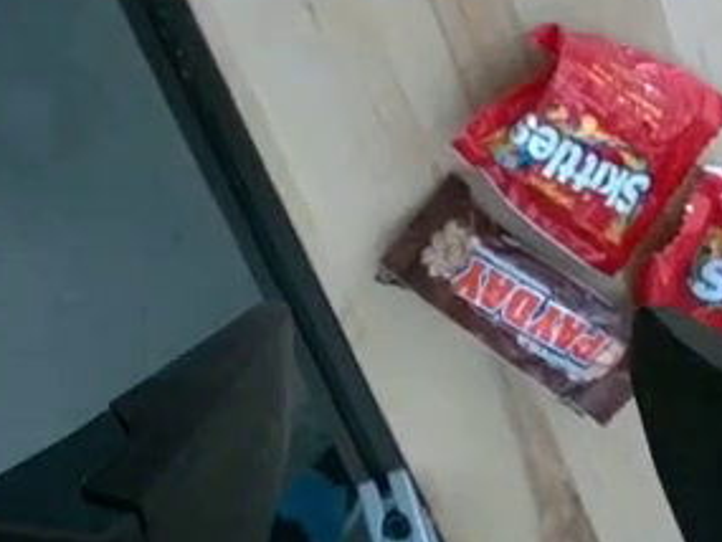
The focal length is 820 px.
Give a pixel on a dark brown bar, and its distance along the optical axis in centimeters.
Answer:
(513, 297), 26.1 centimeters

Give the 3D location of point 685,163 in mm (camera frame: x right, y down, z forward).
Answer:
(109, -36, 268)

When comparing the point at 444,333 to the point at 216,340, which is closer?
the point at 216,340

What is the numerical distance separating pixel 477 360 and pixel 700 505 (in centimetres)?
20.7

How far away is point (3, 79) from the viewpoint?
3.609 feet

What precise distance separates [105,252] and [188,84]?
3.054 ft

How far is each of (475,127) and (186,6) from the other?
0.334 feet

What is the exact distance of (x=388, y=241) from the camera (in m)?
0.28

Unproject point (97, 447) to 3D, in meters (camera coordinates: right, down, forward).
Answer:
(-0.022, 0.014, 0.071)

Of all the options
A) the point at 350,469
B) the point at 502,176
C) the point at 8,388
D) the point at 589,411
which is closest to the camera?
the point at 502,176

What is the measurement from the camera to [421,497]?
12.26 inches

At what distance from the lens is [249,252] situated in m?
0.29

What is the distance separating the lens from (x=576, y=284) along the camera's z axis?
10.58 inches

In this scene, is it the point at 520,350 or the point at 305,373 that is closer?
the point at 520,350

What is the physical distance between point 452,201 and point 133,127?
2.998ft

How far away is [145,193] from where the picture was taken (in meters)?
1.13

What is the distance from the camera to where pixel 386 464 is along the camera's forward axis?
30.8 cm

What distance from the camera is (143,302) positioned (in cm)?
117.3
